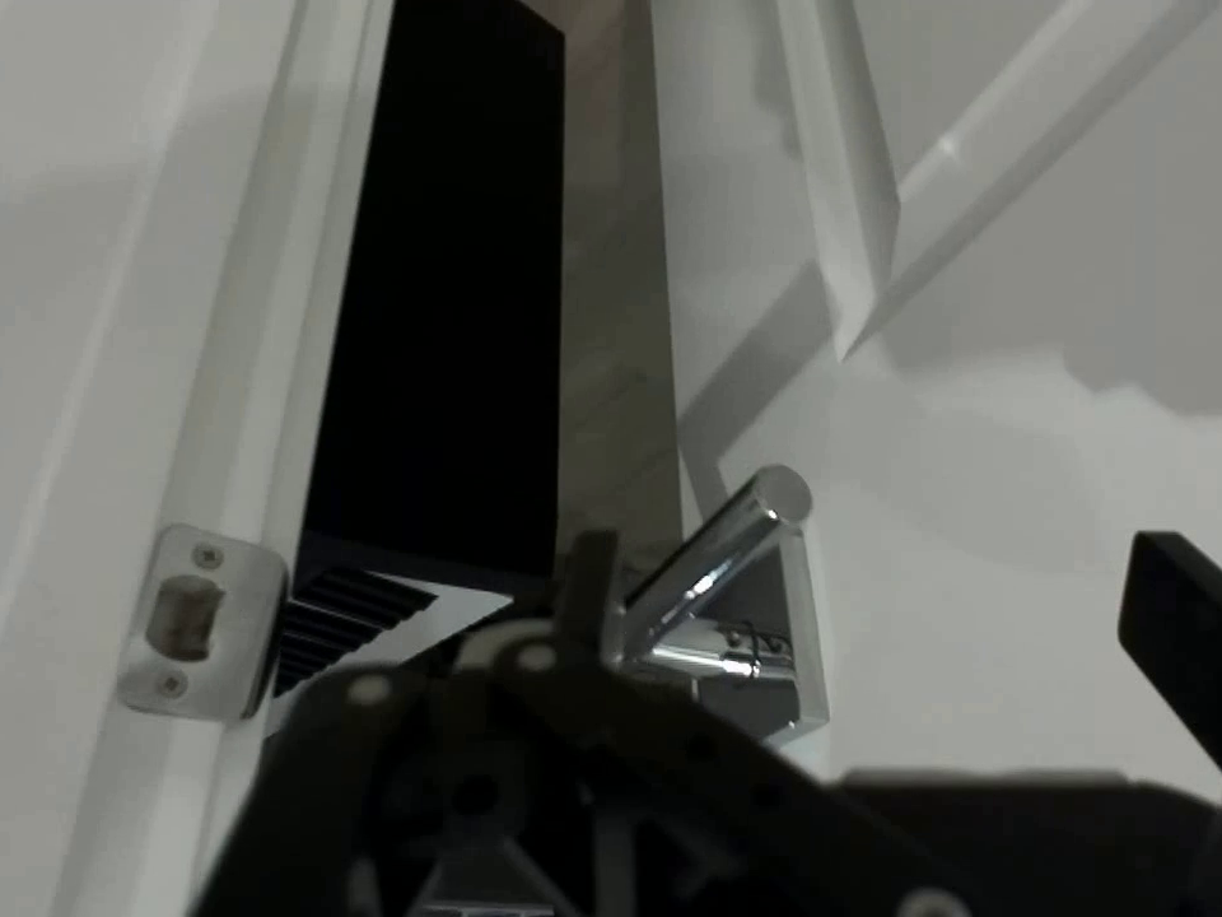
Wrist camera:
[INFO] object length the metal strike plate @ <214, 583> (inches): 2.3
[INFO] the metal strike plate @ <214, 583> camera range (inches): 11.7
